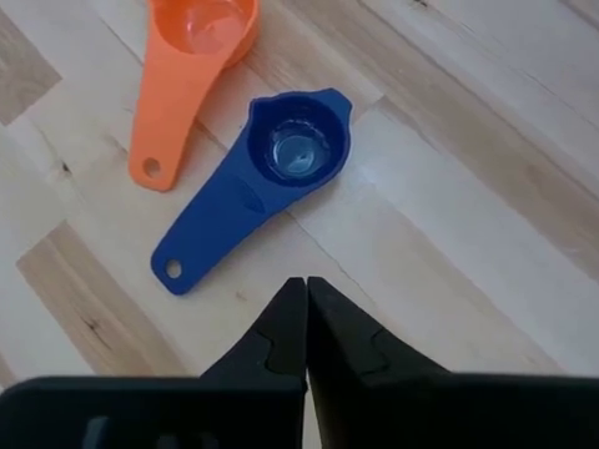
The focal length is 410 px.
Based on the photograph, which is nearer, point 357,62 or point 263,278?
point 263,278

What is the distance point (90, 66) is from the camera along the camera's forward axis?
0.239 metres

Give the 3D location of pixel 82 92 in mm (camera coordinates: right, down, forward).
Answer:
(-132, -80, 236)

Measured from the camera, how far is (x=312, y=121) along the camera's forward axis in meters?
0.221

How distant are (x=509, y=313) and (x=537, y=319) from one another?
0.013m

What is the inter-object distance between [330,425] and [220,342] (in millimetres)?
140

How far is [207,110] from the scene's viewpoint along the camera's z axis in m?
0.233

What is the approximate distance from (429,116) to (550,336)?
0.417ft

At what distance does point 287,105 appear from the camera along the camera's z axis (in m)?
0.214

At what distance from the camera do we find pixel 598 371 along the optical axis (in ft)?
0.670

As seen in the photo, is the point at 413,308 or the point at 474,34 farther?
the point at 474,34

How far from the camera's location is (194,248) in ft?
0.672

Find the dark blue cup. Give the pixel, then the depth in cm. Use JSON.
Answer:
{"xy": [260, 173], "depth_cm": 20.3}

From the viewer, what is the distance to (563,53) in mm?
237

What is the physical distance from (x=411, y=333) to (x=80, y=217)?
18.9 centimetres

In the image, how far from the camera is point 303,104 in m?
0.213

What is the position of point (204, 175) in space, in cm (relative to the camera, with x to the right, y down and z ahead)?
(-5.4, -2.8, 22.5)
